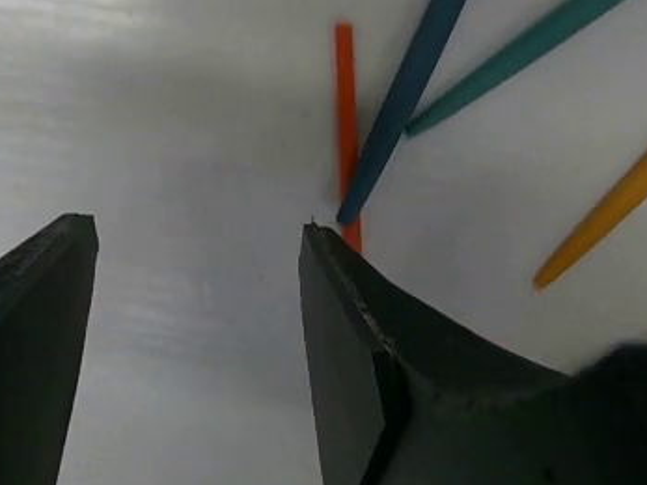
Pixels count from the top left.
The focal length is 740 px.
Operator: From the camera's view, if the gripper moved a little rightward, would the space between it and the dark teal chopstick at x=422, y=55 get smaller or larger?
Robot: smaller
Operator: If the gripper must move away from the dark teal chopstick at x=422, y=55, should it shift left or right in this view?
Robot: left
